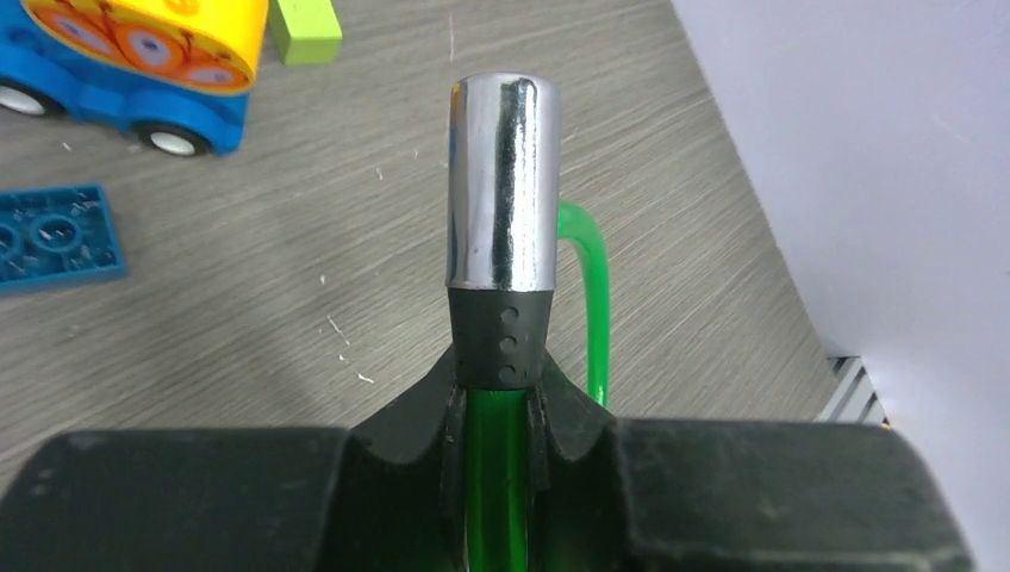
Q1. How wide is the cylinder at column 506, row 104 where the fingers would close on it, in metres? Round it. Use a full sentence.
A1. Edge to edge, the cylinder at column 506, row 104 spans 0.02 m.

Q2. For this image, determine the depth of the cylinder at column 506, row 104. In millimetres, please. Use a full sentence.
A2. The cylinder at column 506, row 104 is at a depth of 90 mm.

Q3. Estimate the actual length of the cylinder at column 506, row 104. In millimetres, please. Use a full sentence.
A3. The object referred to as the cylinder at column 506, row 104 is roughly 38 mm long.

